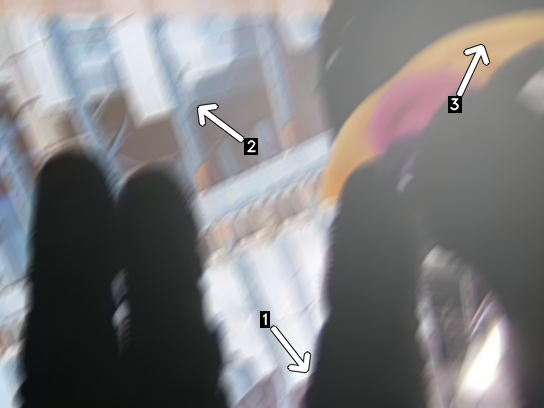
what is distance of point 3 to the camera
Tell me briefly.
Point 3 has a depth from the camera of 12.7 cm.
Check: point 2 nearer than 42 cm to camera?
No
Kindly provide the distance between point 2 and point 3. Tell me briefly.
Between point 2 and point 3, the distance is 57.8 cm.
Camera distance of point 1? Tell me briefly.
Point 1 is at a depth of 77.6 cm.
